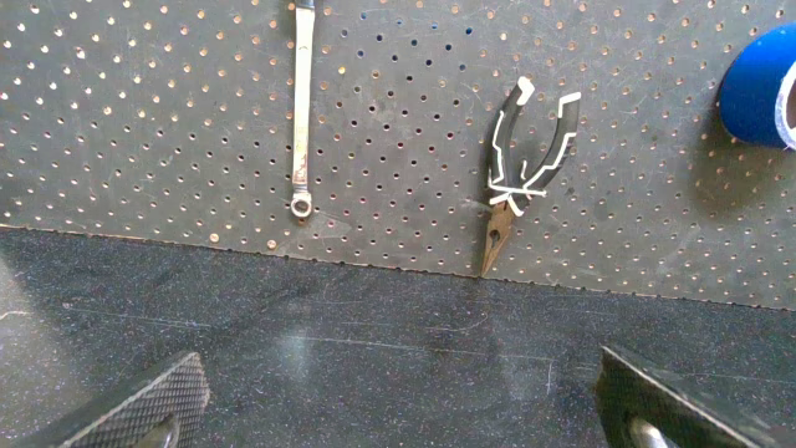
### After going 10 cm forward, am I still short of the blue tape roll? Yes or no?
Yes.

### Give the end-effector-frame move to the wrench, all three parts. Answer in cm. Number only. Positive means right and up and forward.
[-8.6, 1.6, 24.8]

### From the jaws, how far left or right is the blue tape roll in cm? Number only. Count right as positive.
24.4

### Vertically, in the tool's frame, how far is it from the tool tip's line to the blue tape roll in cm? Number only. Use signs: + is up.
3.4

